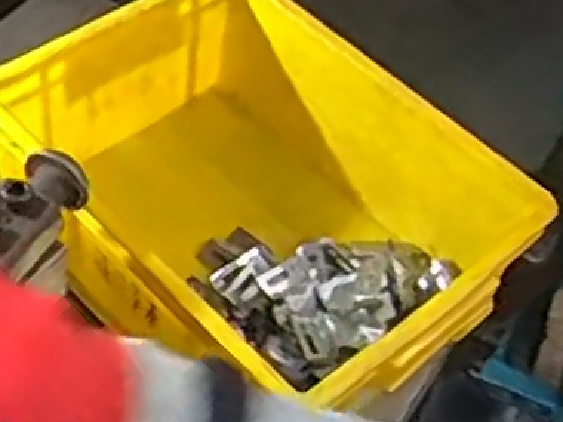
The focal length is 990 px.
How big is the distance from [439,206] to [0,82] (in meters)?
0.34

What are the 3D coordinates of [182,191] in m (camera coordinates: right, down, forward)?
(-0.083, -0.016, 0.821)

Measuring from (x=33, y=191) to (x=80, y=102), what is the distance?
21.4 cm

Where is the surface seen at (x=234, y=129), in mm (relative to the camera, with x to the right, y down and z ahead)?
(-41, -71, 859)

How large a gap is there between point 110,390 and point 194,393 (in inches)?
1.30

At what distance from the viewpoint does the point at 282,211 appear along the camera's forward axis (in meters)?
0.83

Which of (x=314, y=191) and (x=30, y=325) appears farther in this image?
(x=314, y=191)

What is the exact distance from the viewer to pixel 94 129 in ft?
2.63

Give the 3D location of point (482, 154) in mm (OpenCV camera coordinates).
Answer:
(143, -40, 720)

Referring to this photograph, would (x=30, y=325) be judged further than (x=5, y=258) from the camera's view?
No

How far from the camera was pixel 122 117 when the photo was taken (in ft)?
2.69

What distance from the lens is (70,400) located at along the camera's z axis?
1.123 feet

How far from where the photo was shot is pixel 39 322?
345mm

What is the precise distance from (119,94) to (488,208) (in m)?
0.31

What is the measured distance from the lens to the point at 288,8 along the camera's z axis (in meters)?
0.80

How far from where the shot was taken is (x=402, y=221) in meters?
0.81

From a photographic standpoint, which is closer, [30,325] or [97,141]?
[30,325]

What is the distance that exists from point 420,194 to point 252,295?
16.0 centimetres

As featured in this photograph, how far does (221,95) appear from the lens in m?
0.89

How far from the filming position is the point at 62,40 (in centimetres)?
72.2

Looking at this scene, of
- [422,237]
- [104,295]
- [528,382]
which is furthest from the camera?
[528,382]

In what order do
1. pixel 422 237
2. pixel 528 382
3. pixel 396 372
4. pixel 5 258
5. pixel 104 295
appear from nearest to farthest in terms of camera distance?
1. pixel 5 258
2. pixel 396 372
3. pixel 104 295
4. pixel 422 237
5. pixel 528 382

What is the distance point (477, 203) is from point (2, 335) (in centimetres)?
46.9
